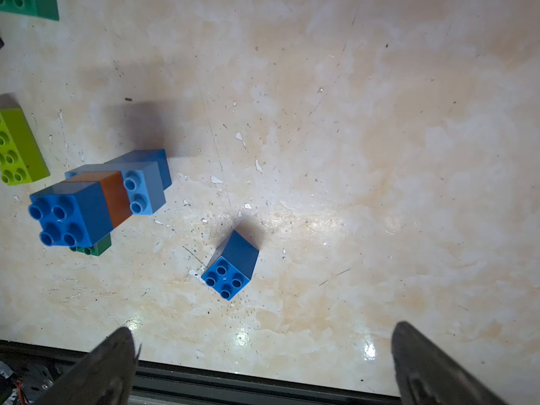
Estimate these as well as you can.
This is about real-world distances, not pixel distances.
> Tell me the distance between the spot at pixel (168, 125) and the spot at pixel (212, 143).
approximately 4.0 centimeters
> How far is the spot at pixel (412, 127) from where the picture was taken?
approximately 18.9 centimeters
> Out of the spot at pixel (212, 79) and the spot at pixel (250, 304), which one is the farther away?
the spot at pixel (250, 304)
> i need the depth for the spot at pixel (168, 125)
approximately 21.7 centimeters
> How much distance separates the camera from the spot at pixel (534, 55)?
approximately 16.3 centimeters
